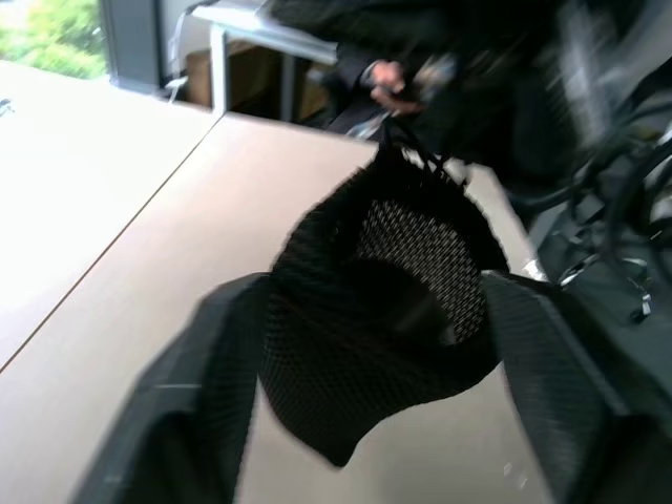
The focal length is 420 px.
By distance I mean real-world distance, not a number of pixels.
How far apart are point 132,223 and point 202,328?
332 millimetres

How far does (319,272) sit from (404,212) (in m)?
0.041

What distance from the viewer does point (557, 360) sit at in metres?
0.068

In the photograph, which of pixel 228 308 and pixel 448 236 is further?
pixel 448 236

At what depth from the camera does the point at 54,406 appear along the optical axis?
225 mm

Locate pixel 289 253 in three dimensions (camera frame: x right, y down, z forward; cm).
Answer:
(-1.4, 0.0, 11.9)

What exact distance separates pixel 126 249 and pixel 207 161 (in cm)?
16.8

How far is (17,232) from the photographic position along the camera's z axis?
326mm

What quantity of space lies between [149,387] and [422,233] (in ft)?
0.319

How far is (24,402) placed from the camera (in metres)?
0.224

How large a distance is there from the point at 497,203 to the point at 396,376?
442 mm

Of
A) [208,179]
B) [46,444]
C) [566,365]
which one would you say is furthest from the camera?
[208,179]

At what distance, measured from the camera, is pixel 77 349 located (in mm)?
256

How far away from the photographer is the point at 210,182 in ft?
1.428

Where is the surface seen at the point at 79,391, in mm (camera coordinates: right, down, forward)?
(-148, 79, 235)

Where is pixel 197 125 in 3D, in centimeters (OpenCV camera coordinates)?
(-17.8, -16.5, 52.9)

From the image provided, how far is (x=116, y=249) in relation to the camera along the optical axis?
332 millimetres

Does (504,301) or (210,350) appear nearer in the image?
(210,350)

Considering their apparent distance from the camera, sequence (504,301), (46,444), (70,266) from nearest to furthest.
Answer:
(504,301) < (46,444) < (70,266)

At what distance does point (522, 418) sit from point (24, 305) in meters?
0.314

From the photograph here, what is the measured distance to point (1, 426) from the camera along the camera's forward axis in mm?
213

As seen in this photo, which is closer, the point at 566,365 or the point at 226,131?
the point at 566,365

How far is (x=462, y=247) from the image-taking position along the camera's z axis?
0.136 m
